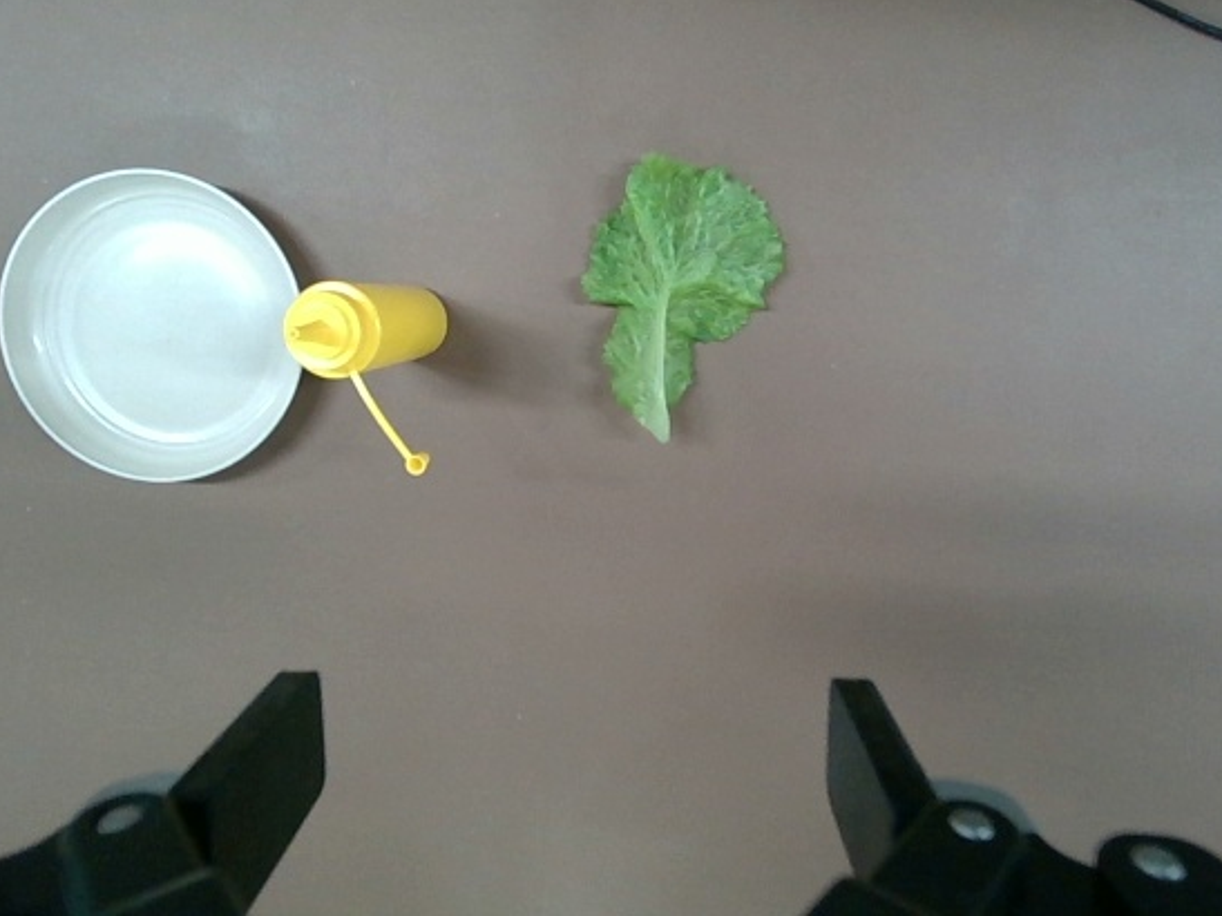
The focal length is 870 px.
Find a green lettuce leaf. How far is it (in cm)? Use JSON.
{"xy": [686, 258], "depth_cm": 53.4}
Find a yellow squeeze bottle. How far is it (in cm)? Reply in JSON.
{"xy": [349, 329], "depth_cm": 41.4}
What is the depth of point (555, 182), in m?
0.550
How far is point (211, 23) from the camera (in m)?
0.546
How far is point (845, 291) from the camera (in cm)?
55.1
